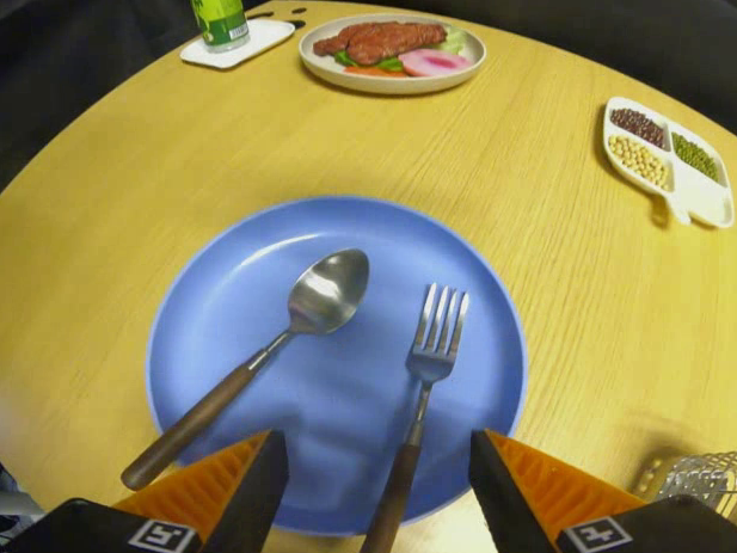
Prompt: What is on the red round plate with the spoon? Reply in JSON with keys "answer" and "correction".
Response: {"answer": "a fork", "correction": "the plate is blue, not red"}

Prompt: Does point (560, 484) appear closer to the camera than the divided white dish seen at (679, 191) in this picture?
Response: Yes.

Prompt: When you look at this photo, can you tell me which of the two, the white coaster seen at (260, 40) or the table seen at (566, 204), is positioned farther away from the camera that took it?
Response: The white coaster.

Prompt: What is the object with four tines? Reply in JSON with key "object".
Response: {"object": "fork"}

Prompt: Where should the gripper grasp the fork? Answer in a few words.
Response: By its brown handle

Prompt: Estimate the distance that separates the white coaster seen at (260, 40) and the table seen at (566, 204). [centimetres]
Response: About 45.1 cm.

